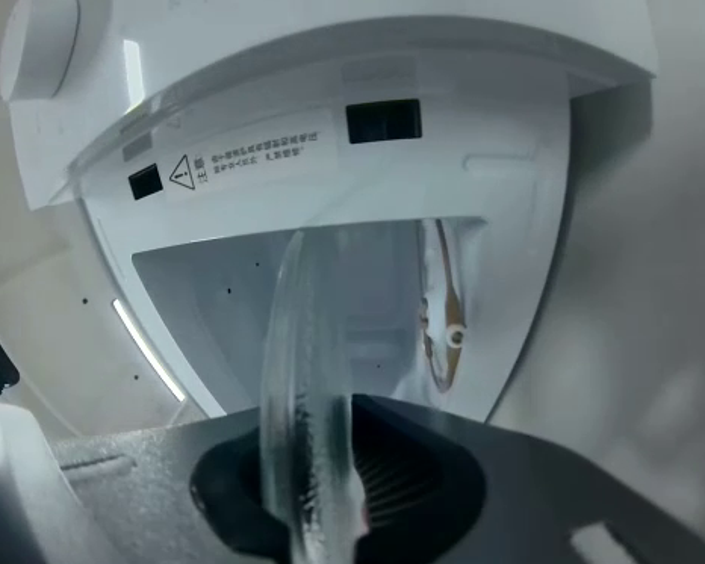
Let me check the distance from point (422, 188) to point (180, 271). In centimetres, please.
~14.9 cm

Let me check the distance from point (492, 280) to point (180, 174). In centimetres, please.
~11.9 cm

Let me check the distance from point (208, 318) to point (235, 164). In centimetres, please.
~13.1 cm

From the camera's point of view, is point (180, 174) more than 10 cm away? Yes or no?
no

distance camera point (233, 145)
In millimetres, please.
62 mm from the camera.

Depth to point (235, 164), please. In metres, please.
The depth is 0.065 m.

